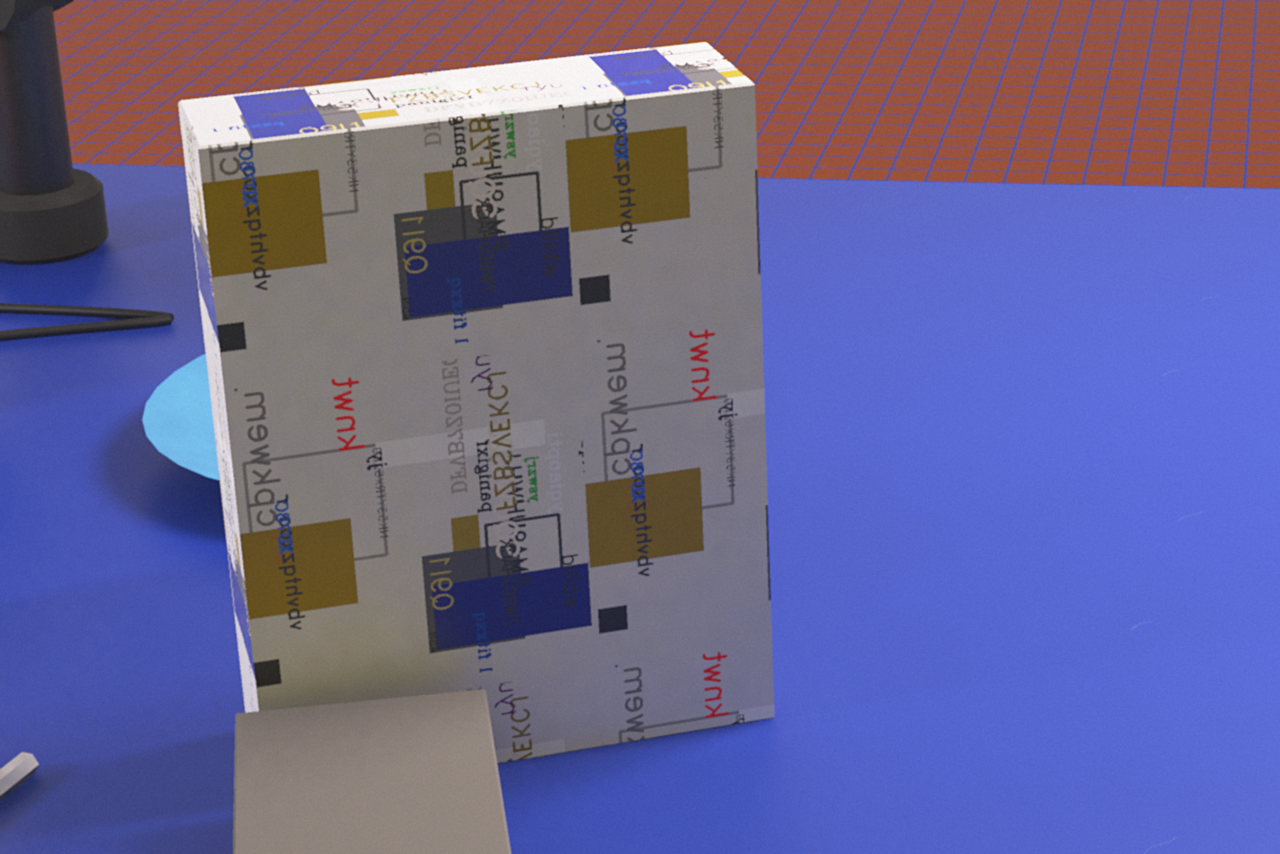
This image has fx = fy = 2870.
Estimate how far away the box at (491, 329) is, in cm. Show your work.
Physical size ≈ 23.7 cm
Endpoints: (463, 69), (539, 756)
Size in pixels = √((539 − 463)² + (756 − 69)²) = 691 px
Depth = focal length × physical size / size in pixels = 2870 × 23.7 / 691 = 98.4 cm
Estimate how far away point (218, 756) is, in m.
1.001
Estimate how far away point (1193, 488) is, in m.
1.175
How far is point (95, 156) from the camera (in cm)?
430.2
